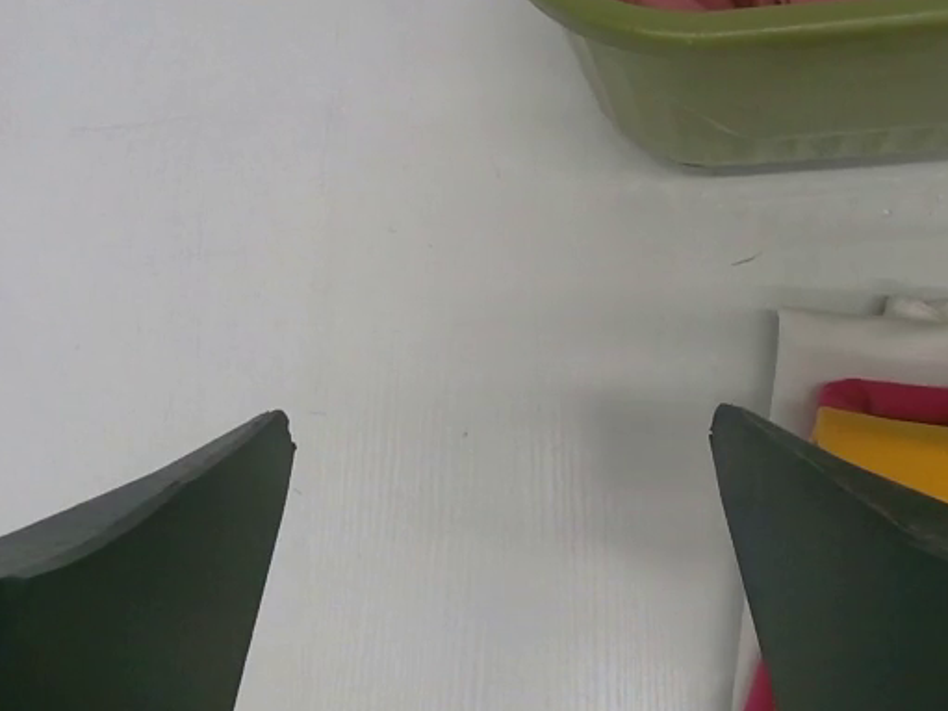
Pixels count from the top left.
[request] Please find the distance between the white cloth at pixel (839,348) and the gripper's fingertips.
[reply] roughly 197 mm
